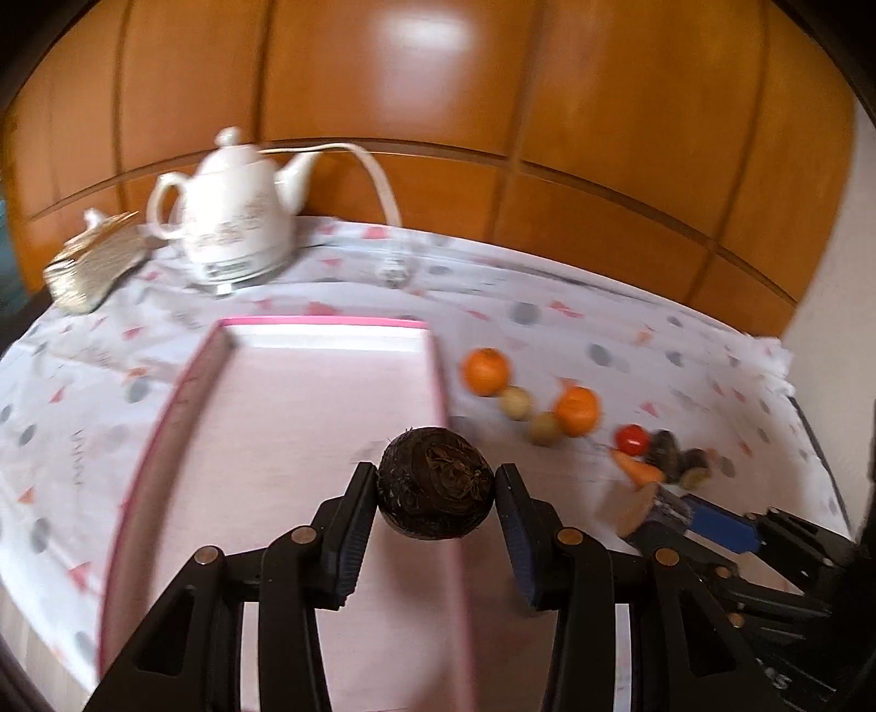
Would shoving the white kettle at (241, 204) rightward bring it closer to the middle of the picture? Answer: Yes
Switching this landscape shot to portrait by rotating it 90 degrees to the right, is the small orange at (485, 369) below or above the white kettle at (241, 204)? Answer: Below
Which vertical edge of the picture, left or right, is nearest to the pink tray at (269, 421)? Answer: Left
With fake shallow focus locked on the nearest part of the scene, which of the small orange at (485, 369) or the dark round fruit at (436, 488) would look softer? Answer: The small orange
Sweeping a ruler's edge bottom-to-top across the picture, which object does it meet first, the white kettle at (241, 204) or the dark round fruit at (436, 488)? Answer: The dark round fruit
